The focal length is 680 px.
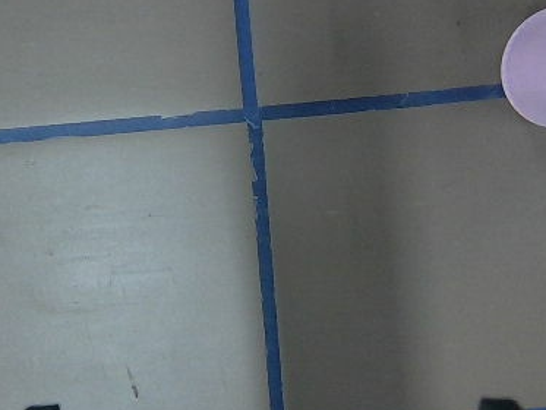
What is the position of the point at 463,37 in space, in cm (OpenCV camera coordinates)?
(12.9, -11.4, 46.9)

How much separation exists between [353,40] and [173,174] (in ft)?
0.51

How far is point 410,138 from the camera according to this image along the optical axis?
47.9 centimetres

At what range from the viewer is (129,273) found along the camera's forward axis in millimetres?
482

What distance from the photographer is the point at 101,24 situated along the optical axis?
1.470ft

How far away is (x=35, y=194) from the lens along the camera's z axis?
1.528 feet

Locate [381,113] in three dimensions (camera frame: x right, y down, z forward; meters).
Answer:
(0.074, -0.063, 0.475)

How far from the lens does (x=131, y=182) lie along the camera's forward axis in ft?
1.54

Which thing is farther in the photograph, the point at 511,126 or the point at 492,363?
the point at 492,363

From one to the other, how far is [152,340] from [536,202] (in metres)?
0.29

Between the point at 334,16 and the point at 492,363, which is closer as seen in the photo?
the point at 334,16

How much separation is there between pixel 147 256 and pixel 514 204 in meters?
0.26

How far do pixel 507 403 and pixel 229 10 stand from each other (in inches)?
14.15

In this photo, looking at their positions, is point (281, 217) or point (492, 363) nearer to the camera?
point (281, 217)

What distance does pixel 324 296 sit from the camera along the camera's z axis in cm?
49.6

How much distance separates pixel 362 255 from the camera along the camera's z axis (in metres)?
0.49

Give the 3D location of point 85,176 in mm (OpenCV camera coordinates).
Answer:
(-131, -20, 466)

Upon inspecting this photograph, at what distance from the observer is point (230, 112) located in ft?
1.53

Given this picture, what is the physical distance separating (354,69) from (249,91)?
0.241ft

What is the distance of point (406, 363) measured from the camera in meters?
0.51

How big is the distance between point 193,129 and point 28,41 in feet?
0.42
